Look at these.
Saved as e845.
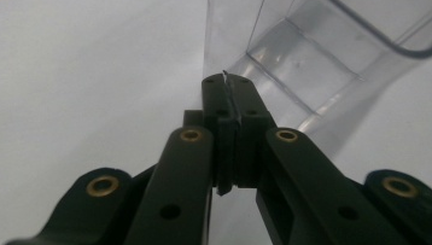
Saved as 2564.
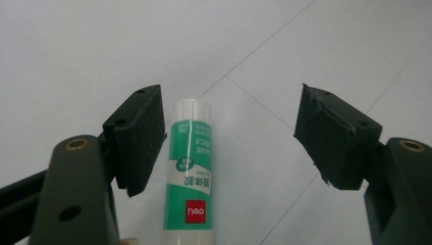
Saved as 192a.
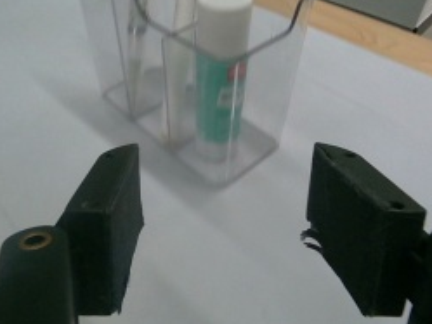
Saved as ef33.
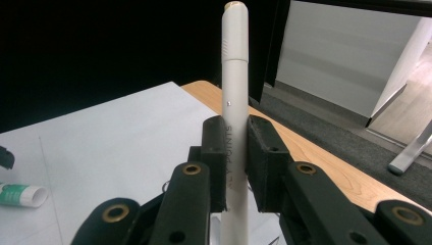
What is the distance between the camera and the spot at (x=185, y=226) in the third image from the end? About 10.3 cm.
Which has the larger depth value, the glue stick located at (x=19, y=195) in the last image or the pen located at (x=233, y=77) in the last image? The glue stick is farther.
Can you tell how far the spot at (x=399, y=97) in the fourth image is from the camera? Its depth is about 178.1 cm.
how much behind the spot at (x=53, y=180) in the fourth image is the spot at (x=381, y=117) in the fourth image 124.5 cm behind.
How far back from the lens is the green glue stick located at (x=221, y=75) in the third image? Its depth is about 16.3 cm.
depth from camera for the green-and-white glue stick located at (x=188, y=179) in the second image 11.2 cm from the camera.
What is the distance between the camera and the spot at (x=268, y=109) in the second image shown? 15.5 cm from the camera.
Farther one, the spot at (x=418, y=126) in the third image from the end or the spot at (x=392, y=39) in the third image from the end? I think the spot at (x=392, y=39) in the third image from the end.
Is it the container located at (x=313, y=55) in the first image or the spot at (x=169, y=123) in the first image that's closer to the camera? The spot at (x=169, y=123) in the first image.
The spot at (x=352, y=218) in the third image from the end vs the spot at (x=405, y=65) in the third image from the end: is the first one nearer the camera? yes
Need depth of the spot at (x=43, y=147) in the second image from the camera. Looks like 14.8 cm.
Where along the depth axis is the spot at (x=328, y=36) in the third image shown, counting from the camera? The depth is 34.4 cm.
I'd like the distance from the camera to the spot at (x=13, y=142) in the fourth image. Somewhere near 37.8 cm.
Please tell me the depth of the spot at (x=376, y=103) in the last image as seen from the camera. Roughly 136.5 cm from the viewpoint.
